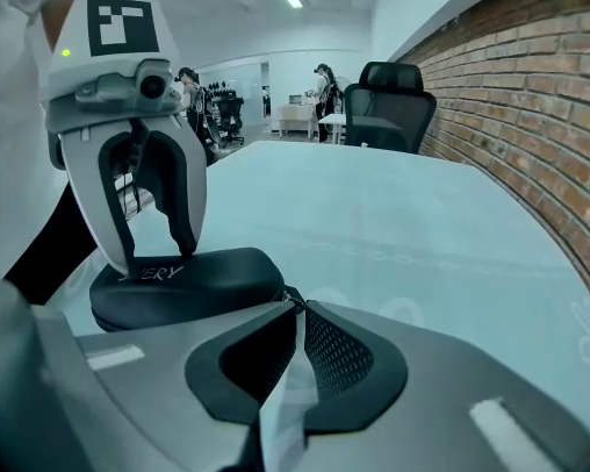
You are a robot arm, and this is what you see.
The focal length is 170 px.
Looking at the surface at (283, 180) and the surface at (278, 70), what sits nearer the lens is the surface at (283, 180).
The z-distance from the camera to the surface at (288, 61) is 266.0cm.
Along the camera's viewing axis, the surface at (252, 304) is 10.5cm out.
